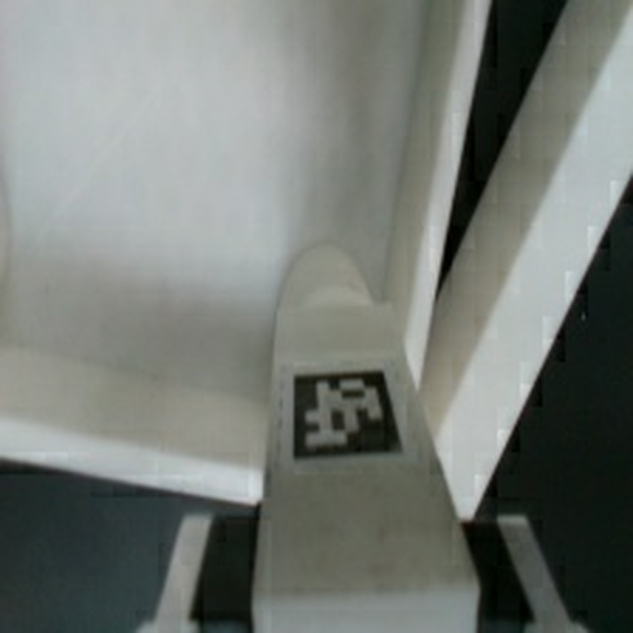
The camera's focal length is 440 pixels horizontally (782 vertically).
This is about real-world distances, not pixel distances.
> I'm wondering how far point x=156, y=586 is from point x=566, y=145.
Best guess: 0.159 meters.
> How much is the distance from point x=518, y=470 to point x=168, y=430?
Close to 0.133 meters.
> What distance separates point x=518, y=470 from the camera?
About 0.178 meters.
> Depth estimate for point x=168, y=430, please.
About 0.131 meters from the camera.
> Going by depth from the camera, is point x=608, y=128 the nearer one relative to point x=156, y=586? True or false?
true
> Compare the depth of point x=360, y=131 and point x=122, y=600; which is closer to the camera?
Should be point x=360, y=131.
